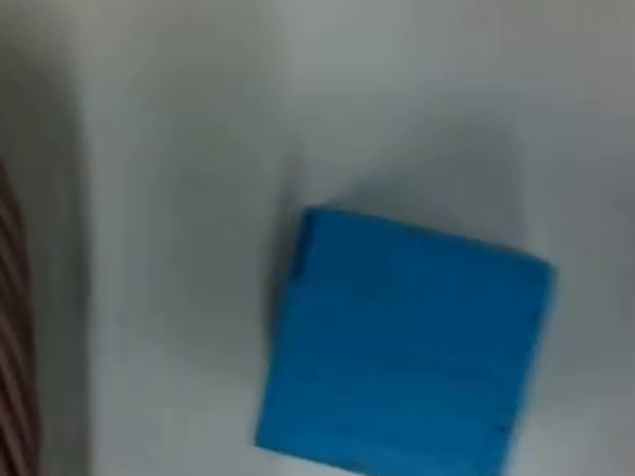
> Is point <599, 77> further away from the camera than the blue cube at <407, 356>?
yes
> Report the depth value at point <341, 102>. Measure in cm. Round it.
26
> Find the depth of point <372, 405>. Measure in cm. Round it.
21
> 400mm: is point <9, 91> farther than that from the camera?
no
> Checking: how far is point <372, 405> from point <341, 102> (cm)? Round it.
8
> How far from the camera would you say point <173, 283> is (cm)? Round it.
26
